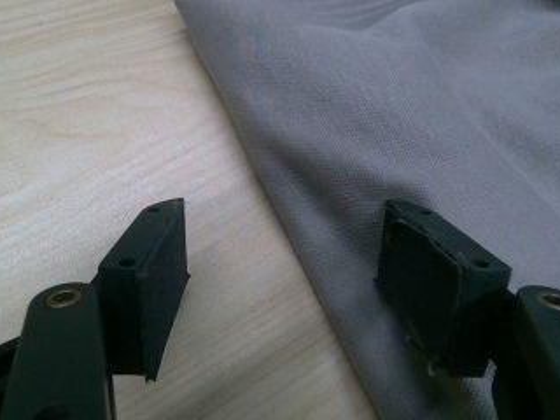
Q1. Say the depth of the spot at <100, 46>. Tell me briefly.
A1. Approximately 14.0 cm.

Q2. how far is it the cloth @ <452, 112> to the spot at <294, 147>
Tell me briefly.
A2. Close to 4.3 cm.

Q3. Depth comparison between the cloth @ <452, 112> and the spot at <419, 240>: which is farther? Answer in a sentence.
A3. The cloth @ <452, 112> lies farther out.

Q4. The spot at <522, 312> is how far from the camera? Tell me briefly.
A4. Estimated at 6.6 cm.

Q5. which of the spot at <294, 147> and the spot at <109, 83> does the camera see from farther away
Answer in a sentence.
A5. The more distant is the spot at <109, 83>.

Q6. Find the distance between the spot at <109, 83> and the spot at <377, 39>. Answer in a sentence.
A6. It comes to 9.3 cm.

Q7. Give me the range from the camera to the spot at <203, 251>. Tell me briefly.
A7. Maybe 11.5 cm.

